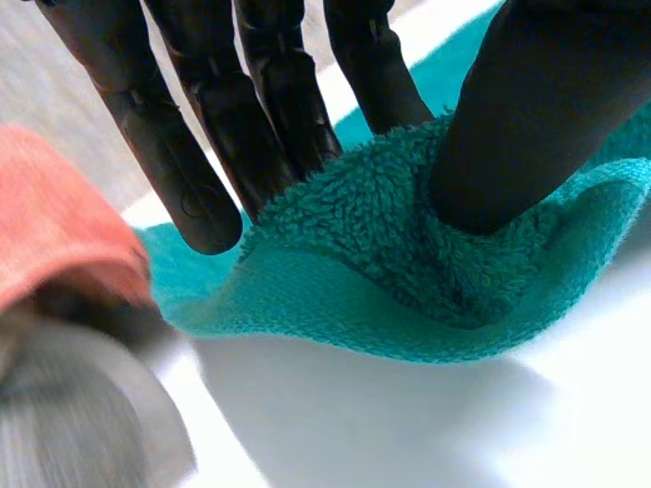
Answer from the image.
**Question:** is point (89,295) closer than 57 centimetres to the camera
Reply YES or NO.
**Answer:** YES

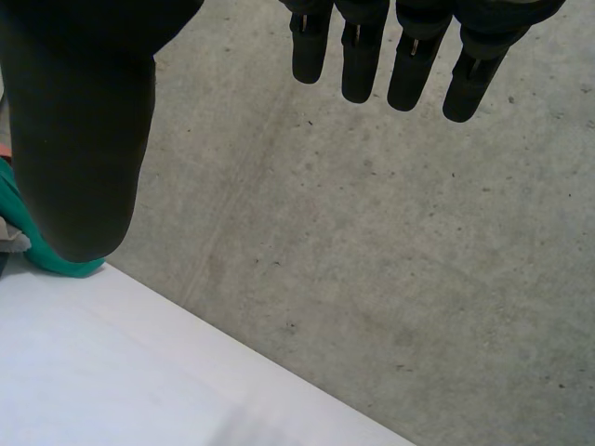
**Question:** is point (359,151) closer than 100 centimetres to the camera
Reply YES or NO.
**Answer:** YES

